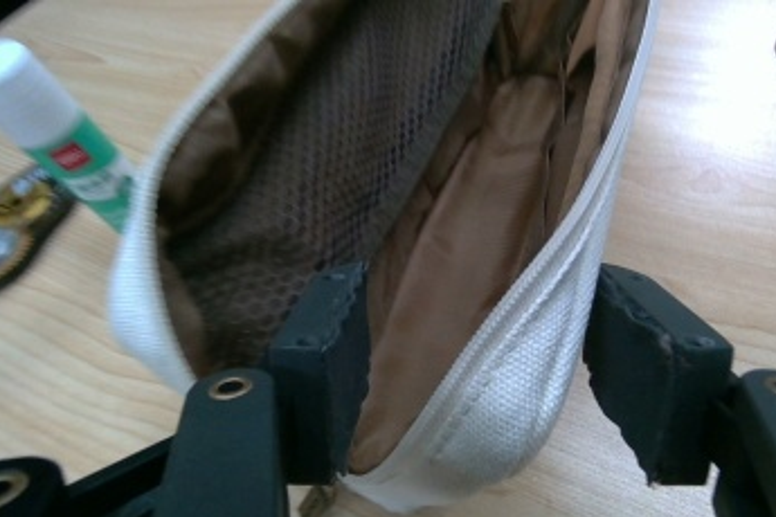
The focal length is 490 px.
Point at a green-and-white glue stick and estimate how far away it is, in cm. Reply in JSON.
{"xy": [12, 91], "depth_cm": 16.0}
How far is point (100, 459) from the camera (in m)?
0.18
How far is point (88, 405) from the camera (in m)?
0.20
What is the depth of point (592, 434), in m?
0.17
